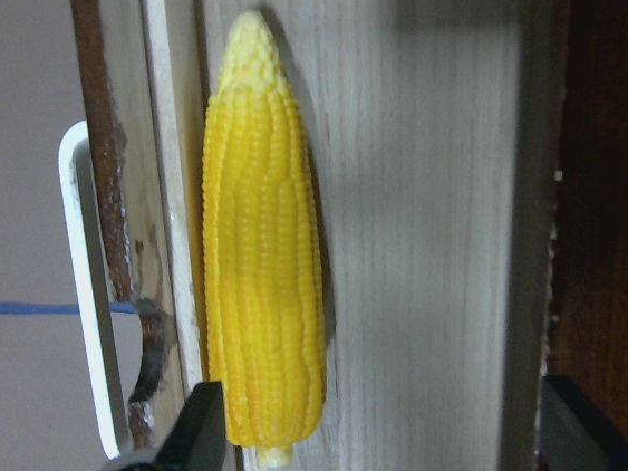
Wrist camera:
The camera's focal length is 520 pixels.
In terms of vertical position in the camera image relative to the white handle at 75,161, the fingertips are further down.
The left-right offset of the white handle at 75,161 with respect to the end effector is 12 cm to the left.
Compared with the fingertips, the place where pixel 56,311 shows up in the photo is higher.
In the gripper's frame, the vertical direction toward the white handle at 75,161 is up.
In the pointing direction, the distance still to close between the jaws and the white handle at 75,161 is 6 cm.
